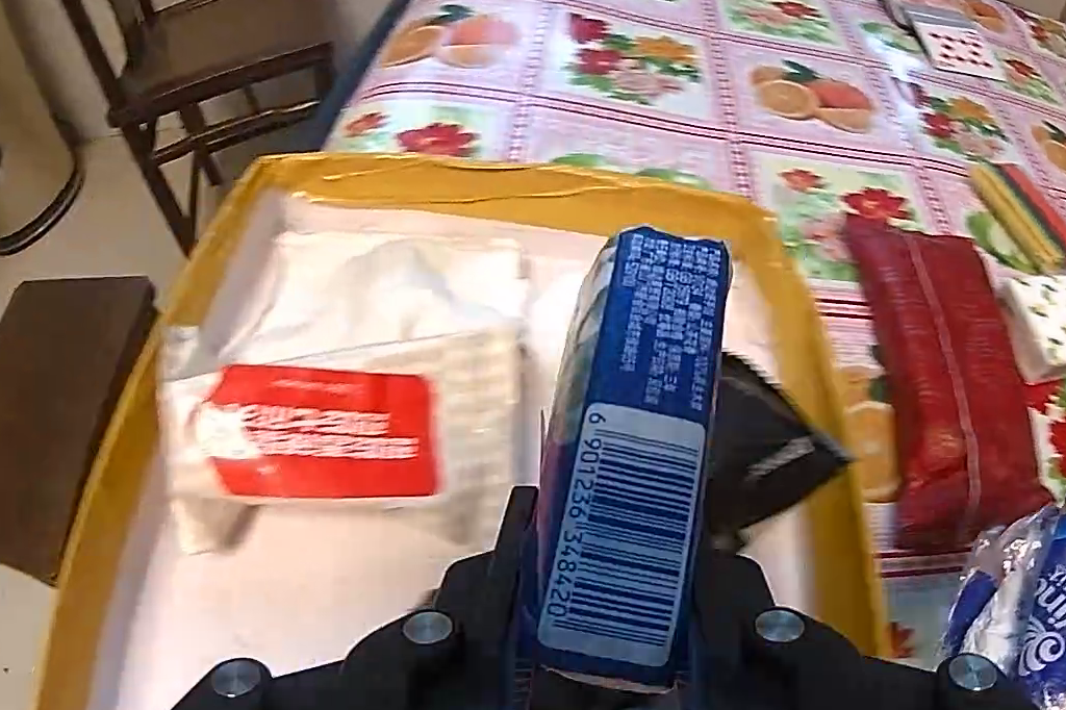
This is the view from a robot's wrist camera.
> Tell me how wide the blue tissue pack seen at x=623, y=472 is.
26 millimeters.
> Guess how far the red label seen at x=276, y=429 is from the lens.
169 millimeters.
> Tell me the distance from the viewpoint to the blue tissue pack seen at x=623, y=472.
96 millimeters.
